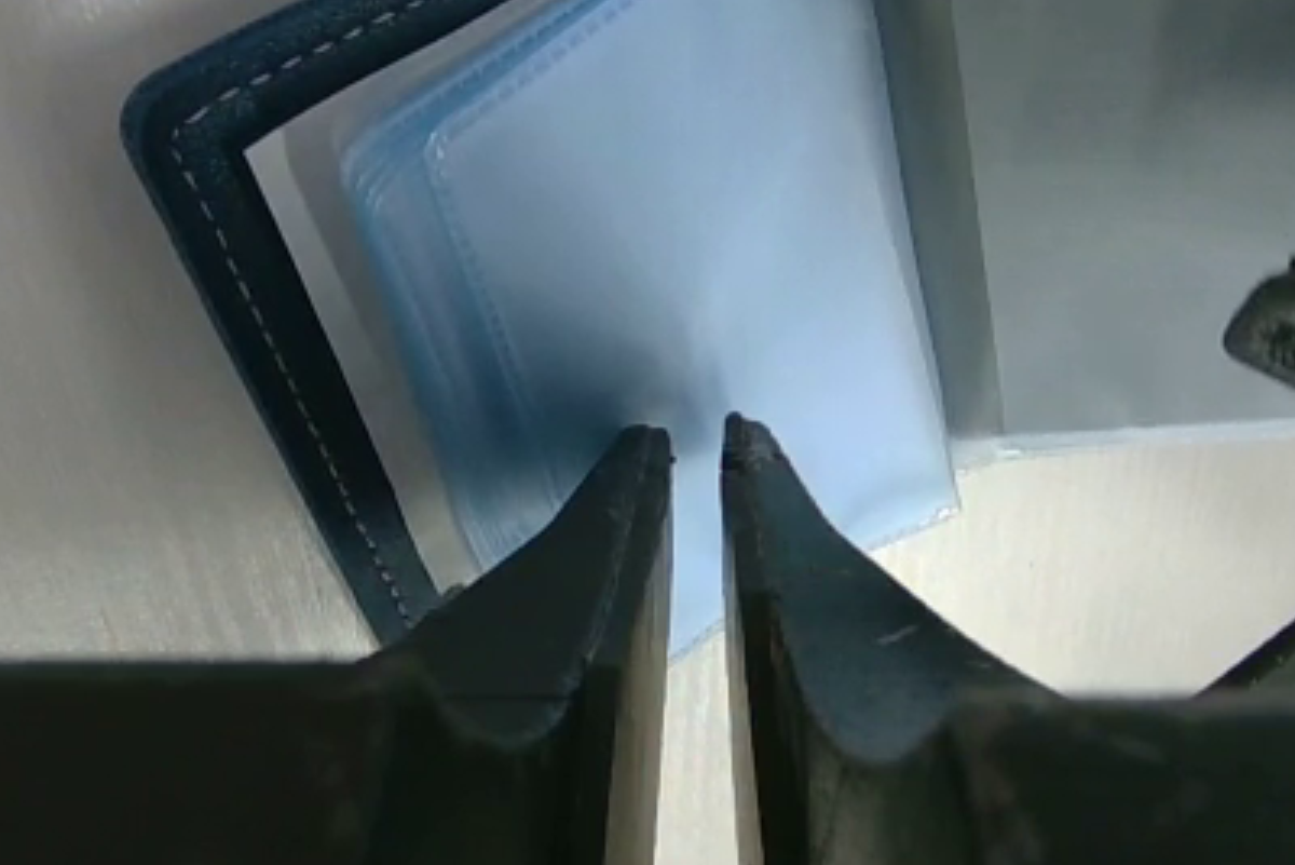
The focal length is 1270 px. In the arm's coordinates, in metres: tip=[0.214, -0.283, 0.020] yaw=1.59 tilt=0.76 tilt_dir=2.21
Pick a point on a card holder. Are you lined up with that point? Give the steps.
Card holder: pixel (195, 124)
Where the gripper would land if it went straight down: (691, 453)
Gap right in the picture ≈ -0.049 m
Gap up in the picture ≈ 0.050 m
Picture right, in the arm's axes = (cos(yaw), sin(yaw)) = (cos(1.59), sin(1.59)) = (-0.019, 1.000)
Picture up, in the arm's axes = (-sin(yaw), cos(yaw)) = (-1.000, -0.019)
Move = gap right × picture right + gap up × picture up = -0.049 × (-0.019, 1.000) + 0.050 × (-1.000, -0.019) = (-0.049, -0.050) m
Target = tip + move = (0.214, -0.283) + (-0.049, -0.050) = (0.165, -0.333) m
Length of the move = √((-0.049)² + (-0.050)²) = 0.070 m
Lined up (within 0.02 m)? 0.070 ≥ 0.02, so no
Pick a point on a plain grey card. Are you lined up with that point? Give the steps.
Plain grey card: pixel (1144, 46)
Where the gripper would land if it went straight down: (691, 453)
Gap right in the picture ≈ 0.047 m
Gap up in the picture ≈ 0.044 m
Picture right, in the arm's axes = (cos(yaw), sin(yaw)) = (cos(1.59), sin(1.59)) = (-0.019, 1.000)
Picture up, in the arm's axes = (-sin(yaw), cos(yaw)) = (-1.000, -0.019)
Move = gap right × picture right + gap up × picture up = 0.047 × (-0.019, 1.000) + 0.044 × (-1.000, -0.019) = (-0.045, 0.046) m
Target = tip + move = (0.214, -0.283) + (-0.045, 0.046) = (0.169, -0.237) m
Length of the move = √((-0.045)² + 0.046²) = 0.064 m
Lined up (within 0.02 m)? 0.064 ≥ 0.02, so no
